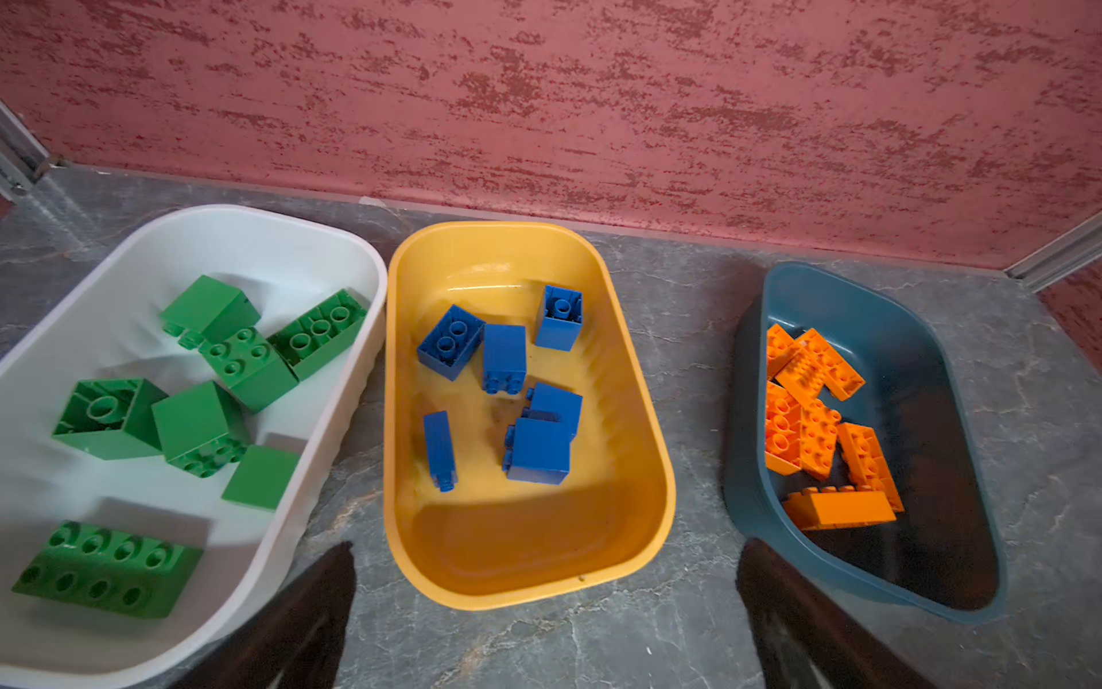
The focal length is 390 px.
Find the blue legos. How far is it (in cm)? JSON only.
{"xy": [504, 358], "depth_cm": 28.6}
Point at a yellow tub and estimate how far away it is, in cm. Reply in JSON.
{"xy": [495, 231], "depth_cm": 31.6}
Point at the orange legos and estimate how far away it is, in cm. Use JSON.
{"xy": [819, 441], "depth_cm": 32.7}
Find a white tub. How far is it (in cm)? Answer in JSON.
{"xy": [239, 215], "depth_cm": 27.6}
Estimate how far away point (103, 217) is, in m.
0.328
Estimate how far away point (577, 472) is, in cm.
28.7
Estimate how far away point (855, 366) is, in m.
0.386
